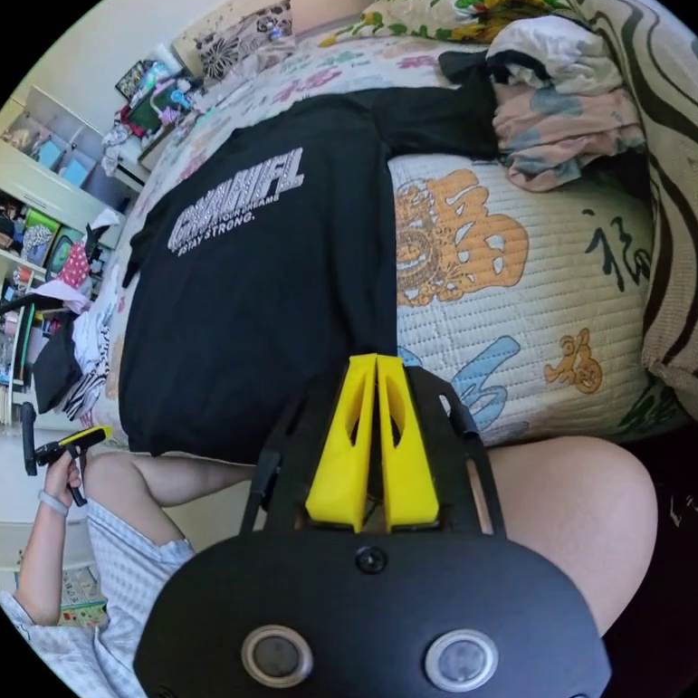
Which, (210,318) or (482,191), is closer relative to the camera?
(482,191)

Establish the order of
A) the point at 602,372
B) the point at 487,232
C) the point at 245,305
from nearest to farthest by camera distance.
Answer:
the point at 602,372 → the point at 487,232 → the point at 245,305

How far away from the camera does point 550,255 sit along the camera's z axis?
168mm

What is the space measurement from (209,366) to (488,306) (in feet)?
0.977

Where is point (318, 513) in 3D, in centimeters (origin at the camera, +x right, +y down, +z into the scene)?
(-0.9, 4.2, 5.8)

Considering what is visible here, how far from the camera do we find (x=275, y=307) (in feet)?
0.851

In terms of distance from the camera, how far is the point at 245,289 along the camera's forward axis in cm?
28.2

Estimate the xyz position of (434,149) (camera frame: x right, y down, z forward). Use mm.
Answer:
(89, -226, 227)

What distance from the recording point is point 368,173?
25.5 centimetres

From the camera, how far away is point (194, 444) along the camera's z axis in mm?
302

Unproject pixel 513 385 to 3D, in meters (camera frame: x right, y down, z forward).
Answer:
(0.122, 0.026, 0.162)

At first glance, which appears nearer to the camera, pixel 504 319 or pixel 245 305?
pixel 504 319

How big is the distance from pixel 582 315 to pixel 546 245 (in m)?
0.070

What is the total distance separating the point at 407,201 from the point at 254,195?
22.9 cm

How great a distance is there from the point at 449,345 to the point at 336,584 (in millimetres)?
176

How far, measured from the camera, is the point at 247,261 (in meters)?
0.293

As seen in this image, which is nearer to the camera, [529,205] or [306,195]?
[529,205]

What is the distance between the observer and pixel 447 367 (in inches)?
7.24

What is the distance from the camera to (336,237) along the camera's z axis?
248 mm

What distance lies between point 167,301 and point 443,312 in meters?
0.403

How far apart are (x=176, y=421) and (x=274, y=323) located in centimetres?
20.8

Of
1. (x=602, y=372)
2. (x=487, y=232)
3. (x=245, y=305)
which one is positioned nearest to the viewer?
(x=602, y=372)

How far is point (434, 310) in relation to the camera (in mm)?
197
